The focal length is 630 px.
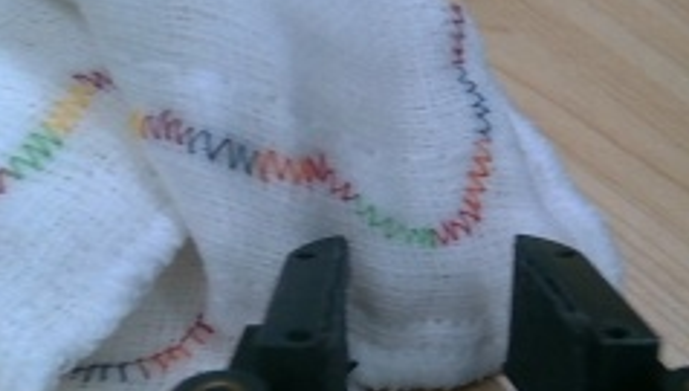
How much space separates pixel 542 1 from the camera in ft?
0.538

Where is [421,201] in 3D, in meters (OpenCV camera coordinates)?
(0.011, 0.001, 0.092)

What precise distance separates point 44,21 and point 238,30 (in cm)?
3.1

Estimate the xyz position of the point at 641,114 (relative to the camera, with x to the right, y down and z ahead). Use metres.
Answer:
(0.070, -0.019, 0.147)

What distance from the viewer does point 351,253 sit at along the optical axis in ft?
0.305

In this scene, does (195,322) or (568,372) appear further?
(195,322)

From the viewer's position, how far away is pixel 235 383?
6.7 cm

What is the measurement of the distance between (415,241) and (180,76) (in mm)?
39

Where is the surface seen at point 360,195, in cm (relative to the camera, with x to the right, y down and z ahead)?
(0.2, 0.0, 9.2)

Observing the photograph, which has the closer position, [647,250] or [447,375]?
[447,375]

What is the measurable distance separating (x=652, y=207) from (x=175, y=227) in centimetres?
10.1

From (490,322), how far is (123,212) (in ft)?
0.182

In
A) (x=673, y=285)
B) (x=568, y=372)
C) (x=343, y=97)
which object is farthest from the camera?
(x=673, y=285)

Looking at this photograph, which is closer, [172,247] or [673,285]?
[172,247]

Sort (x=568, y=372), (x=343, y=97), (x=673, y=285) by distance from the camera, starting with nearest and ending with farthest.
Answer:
(x=568, y=372), (x=343, y=97), (x=673, y=285)

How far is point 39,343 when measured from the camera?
0.257ft

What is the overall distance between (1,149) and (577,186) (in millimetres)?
107

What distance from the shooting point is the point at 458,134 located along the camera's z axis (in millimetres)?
93

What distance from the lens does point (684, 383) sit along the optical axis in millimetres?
63

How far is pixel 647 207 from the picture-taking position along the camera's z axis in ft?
0.438

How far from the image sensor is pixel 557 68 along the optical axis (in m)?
0.152

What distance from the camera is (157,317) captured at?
91 mm
